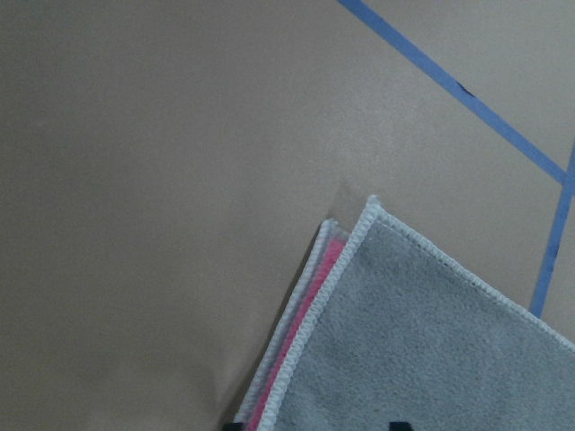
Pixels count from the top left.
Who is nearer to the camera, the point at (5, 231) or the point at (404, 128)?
point at (5, 231)
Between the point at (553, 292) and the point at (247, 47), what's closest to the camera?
point at (247, 47)
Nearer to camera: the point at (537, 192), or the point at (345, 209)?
point at (345, 209)
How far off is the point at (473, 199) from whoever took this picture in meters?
0.233
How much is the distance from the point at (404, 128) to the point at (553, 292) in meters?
0.136
